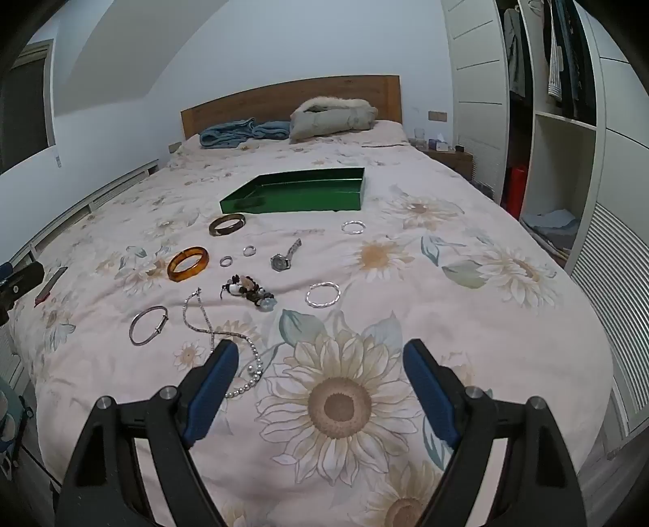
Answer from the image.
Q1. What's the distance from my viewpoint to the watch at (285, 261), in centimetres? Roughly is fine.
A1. About 33 centimetres.

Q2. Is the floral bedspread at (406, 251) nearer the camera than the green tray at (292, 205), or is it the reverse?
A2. The floral bedspread is the nearer one.

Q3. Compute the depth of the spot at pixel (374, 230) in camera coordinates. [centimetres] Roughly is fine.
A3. The depth is 37 centimetres.

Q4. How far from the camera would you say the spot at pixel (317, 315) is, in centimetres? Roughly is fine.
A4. The spot at pixel (317, 315) sits about 25 centimetres away.

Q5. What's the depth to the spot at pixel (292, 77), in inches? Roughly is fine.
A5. Roughly 59 inches.

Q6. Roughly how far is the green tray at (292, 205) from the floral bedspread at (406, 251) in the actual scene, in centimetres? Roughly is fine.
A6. That's roughly 25 centimetres.

